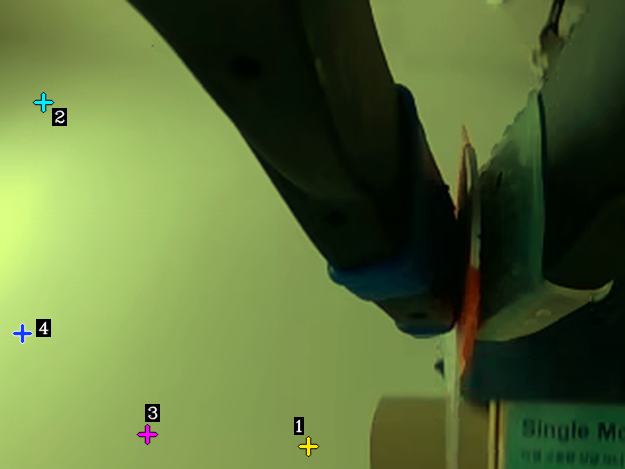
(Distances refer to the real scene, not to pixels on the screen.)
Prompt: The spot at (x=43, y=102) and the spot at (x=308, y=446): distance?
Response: about 147 centimetres

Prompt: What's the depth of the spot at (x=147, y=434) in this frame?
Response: about 120 centimetres

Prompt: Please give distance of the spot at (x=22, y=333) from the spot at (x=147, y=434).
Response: about 36 centimetres

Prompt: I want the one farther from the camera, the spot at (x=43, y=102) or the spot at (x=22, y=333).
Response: the spot at (x=43, y=102)

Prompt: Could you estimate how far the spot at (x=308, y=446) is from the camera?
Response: about 117 centimetres

